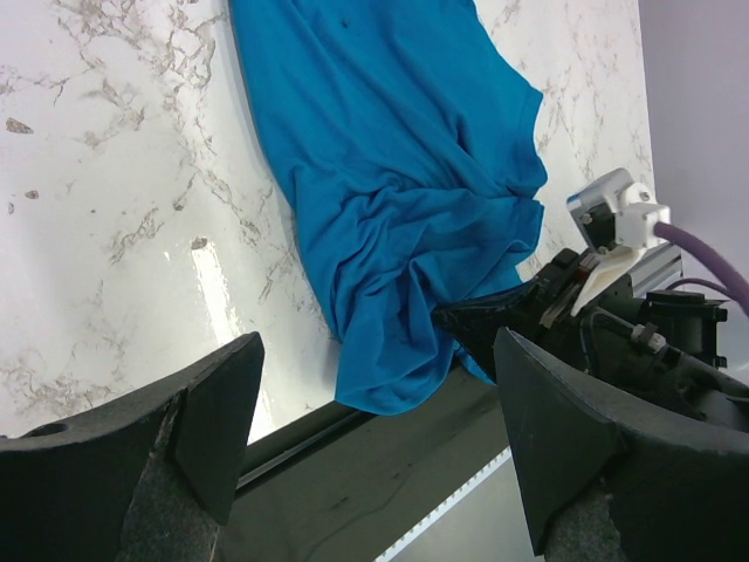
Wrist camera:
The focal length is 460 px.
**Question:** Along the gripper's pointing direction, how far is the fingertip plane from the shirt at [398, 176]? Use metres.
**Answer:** 0.221 metres

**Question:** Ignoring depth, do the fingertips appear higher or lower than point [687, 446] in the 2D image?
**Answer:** Higher

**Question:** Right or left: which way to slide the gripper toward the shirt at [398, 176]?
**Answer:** Right

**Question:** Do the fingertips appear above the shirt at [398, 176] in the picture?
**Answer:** No

